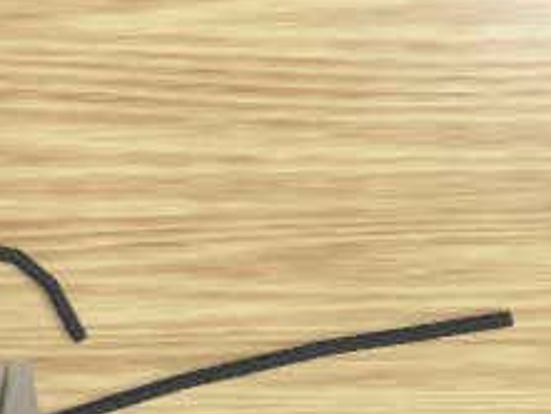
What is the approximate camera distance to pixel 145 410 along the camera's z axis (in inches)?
16.57

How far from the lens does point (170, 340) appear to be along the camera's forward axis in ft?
1.36

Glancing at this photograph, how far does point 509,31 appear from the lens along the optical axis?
1.341 feet

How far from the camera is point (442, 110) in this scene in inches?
16.21
